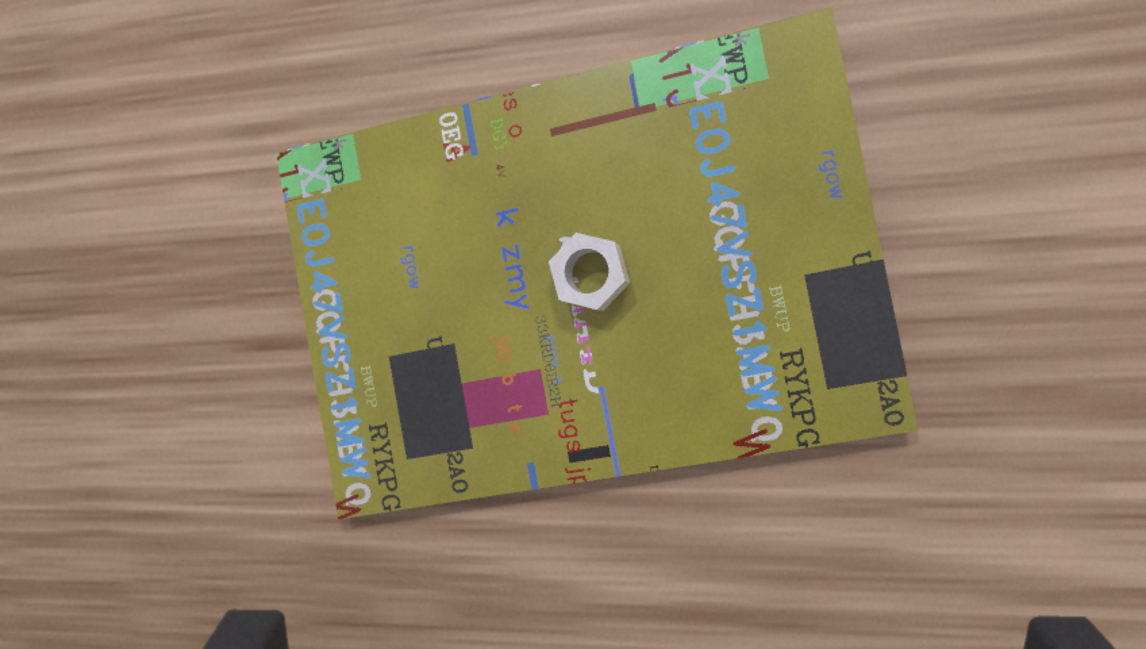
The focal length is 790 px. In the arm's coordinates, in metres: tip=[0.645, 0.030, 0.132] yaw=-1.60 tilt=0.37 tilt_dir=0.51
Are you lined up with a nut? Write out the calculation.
Nut: pixel (566, 265)
Where the gripper would land: (709, 443)
Gap right in the image ≈ -0.052 m
Gap up in the image ≈ 0.067 m
Image right, in the arm's axes = (cos(yaw), sin(yaw)) = (cos(-1.60), sin(-1.60)) = (-0.029, -1.000)
Image up, in the arm's axes = (-sin(yaw), cos(yaw)) = (1.000, -0.029)
Move = gap right · image right + gap up · image up = -0.052 · (-0.029, -1.000) + 0.067 · (1.000, -0.029) = (0.069, 0.050) m
Goal = tip + move = (0.645, 0.030) + (0.069, 0.050) = (0.714, 0.080) m
Distance to move = √(0.069² + 0.050²) = 0.085 m
Lined up (within 0.02 m)? 0.085 ≥ 0.02, so no
